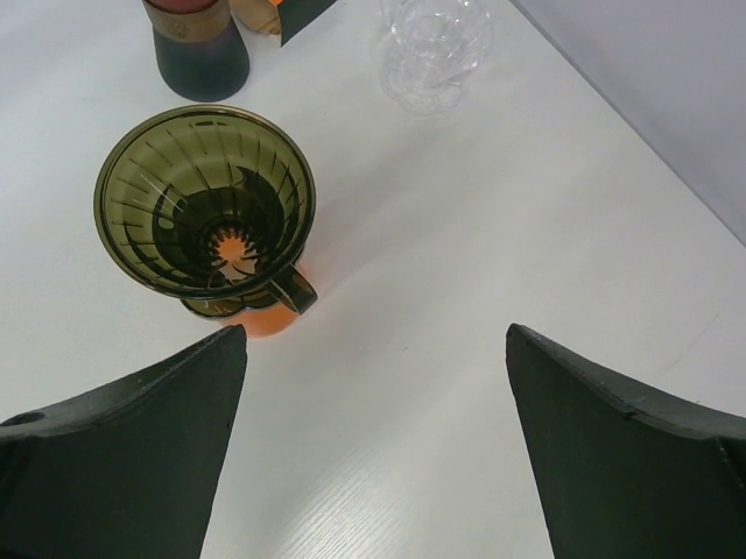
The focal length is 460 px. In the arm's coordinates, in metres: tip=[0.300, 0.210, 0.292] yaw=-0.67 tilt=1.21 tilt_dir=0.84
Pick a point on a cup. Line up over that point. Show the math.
Cup: at (205, 197)
Spot straight below the gripper: (329, 396)
Error right in the image ≈ -0.086 m
Error up in the image ≈ 0.104 m
Image right, in the arm's axes = (cos(yaw), sin(yaw)) = (cos(-0.67), sin(-0.67)) = (0.784, -0.621)
Image up, in the arm's axes = (-sin(yaw), cos(yaw)) = (0.621, 0.784)
Move = error right * image right + error up * image up = -0.086 * (0.784, -0.621) + 0.104 * (0.621, 0.784) = (-0.003, 0.135) m
Target = tip + move = (0.300, 0.210) + (-0.003, 0.135) = (0.297, 0.345) m
Length of the move = sqrt((-0.003)^2 + 0.135^2) = 0.135 m
Lined up already (within 0.02 m)? 0.135 >= 0.02, so no
